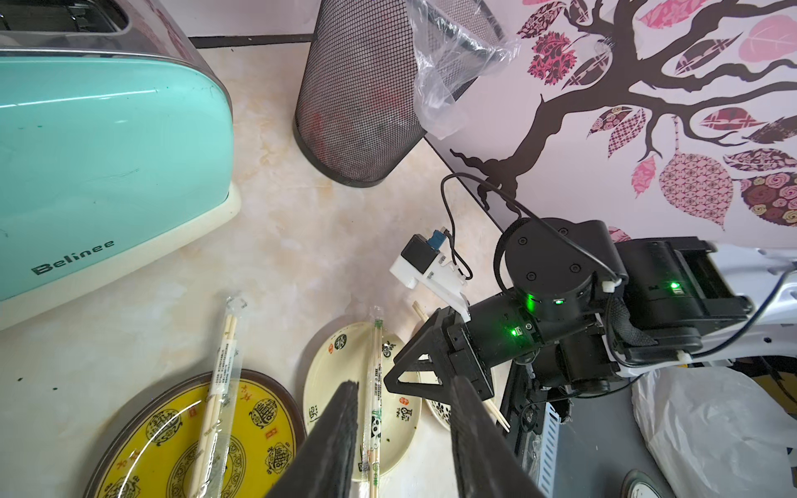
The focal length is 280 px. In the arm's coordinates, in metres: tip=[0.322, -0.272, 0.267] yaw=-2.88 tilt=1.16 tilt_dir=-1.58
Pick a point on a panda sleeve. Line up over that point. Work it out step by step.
Panda sleeve: pixel (375, 370)
Spot straight below the gripper: (265, 430)
Error right in the image ≈ 0.106 m
Error up in the image ≈ 0.057 m
Image right, in the arm's axes = (cos(yaw), sin(yaw)) = (cos(-2.88), sin(-2.88)) = (-0.966, -0.259)
Image up, in the arm's axes = (-sin(yaw), cos(yaw)) = (0.259, -0.966)
Move = error right × image right + error up × image up = 0.106 × (-0.966, -0.259) + 0.057 × (0.259, -0.966) = (-0.088, -0.083) m
Target = tip + move = (0.322, -0.272) + (-0.088, -0.083) = (0.234, -0.355) m
Length of the move = √((-0.088)² + (-0.083)²) = 0.121 m
Lined up to begin with (within 0.02 m)? 0.121 ≥ 0.02, so no
